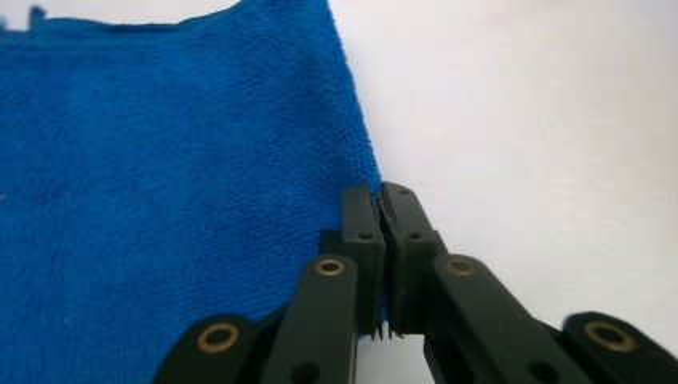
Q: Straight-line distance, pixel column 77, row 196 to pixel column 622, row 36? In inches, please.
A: approx. 12 inches
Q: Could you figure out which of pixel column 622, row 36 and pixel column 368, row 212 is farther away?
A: pixel column 622, row 36
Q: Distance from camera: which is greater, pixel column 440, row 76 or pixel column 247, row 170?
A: pixel column 440, row 76
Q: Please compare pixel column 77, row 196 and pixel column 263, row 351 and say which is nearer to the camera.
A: pixel column 263, row 351
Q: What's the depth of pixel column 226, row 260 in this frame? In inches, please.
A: approx. 5 inches
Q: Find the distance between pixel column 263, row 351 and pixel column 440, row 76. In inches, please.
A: approx. 7 inches
